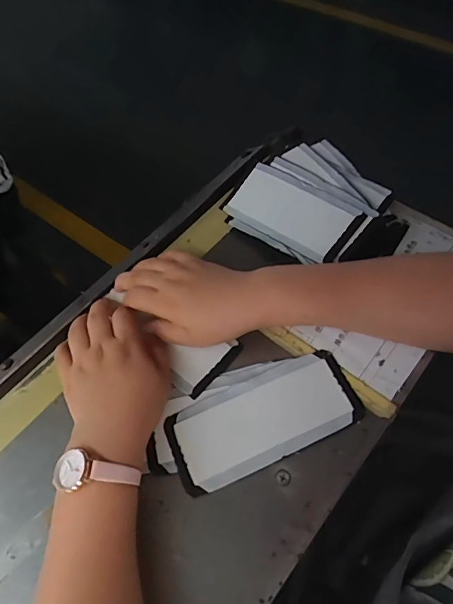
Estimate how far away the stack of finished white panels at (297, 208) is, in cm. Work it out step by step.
Edges: (248, 174), (352, 254)
True size ≈ 14.2 cm
Size in the image = √((352 − 248)² + (254 − 174)²) = 131 px
Focal length ≈ 430 px
Depth = focal length × true size ÷ size in the image = 430 × 14.2 ÷ 131 = 46.6 cm
